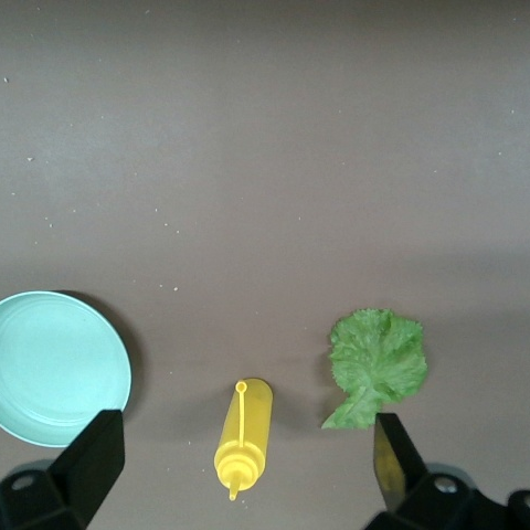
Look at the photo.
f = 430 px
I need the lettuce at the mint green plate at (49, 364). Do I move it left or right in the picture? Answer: left
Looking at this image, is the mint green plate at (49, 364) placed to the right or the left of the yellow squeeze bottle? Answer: left
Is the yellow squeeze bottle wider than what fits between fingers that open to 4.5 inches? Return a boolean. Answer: false
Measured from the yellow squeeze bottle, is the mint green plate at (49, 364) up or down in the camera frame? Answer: up
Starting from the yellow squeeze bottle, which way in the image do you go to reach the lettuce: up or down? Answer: up
